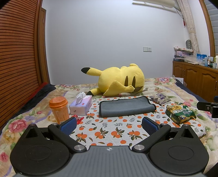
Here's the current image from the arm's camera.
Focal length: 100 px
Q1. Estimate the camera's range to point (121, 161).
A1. 47 mm

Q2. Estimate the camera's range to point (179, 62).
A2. 1532 mm

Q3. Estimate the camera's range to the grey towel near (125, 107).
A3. 557 mm

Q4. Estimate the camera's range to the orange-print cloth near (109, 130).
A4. 397 mm

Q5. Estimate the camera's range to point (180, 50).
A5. 1463 mm

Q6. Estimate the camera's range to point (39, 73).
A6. 831 mm

